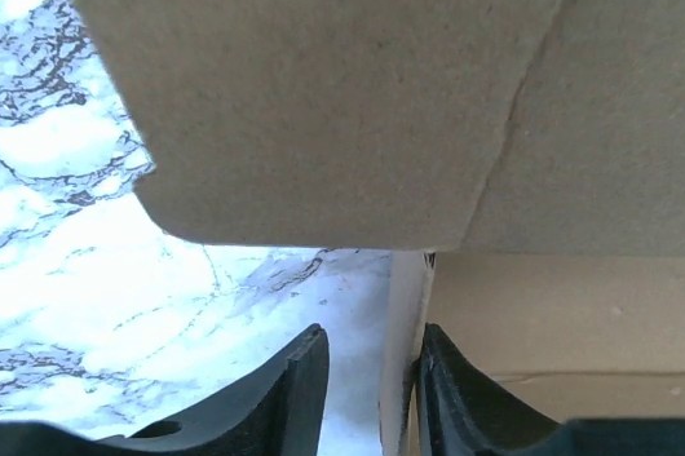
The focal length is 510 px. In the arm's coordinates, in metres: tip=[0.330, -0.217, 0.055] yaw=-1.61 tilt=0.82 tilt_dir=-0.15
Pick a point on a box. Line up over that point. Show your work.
Box: at (569, 125)
Where the gripper would land: (361, 314)
Offset right in the picture ~ 0.019 m
Offset up in the picture ~ 0.043 m
Picture right, in the arm's axes = (cos(yaw), sin(yaw)) = (cos(-1.61), sin(-1.61)) = (-0.039, -0.999)
Picture up, in the arm's axes = (-sin(yaw), cos(yaw)) = (0.999, -0.039)
Move = offset right * picture right + offset up * picture up = 0.019 * (-0.039, -0.999) + 0.043 * (0.999, -0.039) = (0.042, -0.021) m
Target = tip + move = (0.330, -0.217) + (0.042, -0.021) = (0.372, -0.238) m
Length of the move = sqrt(0.042**2 + (-0.021)**2) = 0.047 m
Lined up before moving (within 0.02 m)? 0.047 >= 0.02, so no
